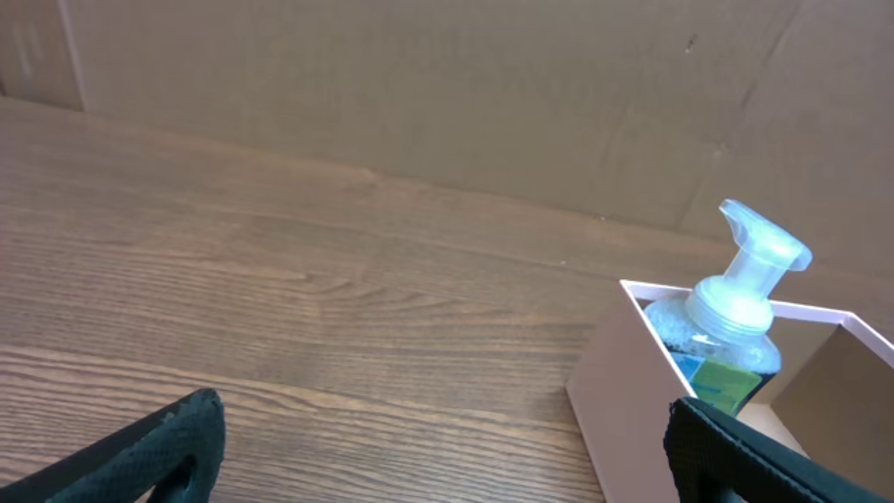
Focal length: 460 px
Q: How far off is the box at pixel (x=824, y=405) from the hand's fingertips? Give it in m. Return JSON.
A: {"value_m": 0.368}
